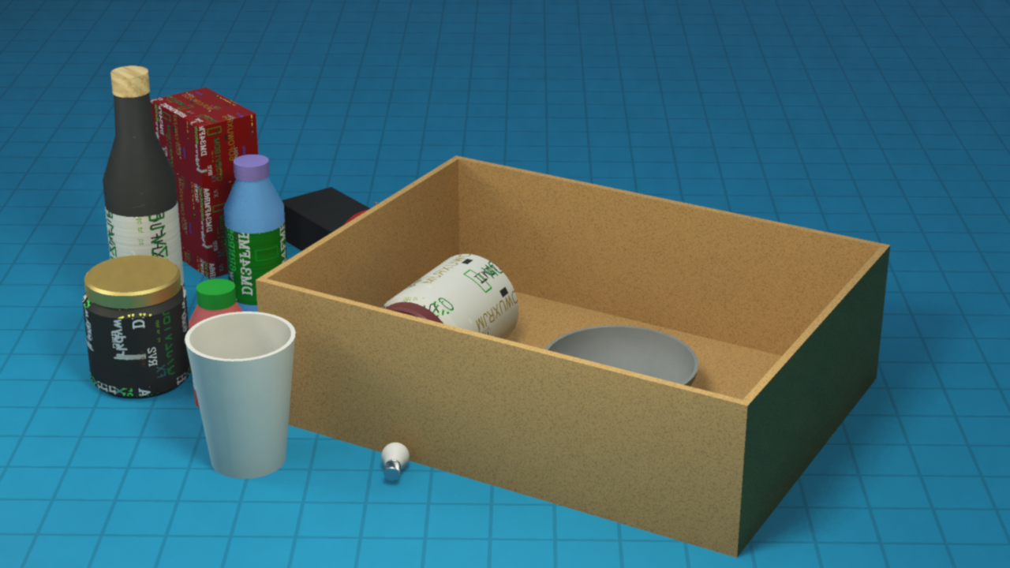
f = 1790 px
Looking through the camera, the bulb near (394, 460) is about 4.3 ft away.
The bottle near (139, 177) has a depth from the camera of 4.8 ft.
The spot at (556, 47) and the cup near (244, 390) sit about 3.6 ft from each other.
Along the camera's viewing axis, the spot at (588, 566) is 4.0 ft out.
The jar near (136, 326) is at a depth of 4.6 ft.
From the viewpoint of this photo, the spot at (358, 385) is 4.4 ft away.
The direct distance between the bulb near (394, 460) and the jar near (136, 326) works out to 0.8 ft.
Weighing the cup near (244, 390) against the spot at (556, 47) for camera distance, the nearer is the cup near (244, 390).
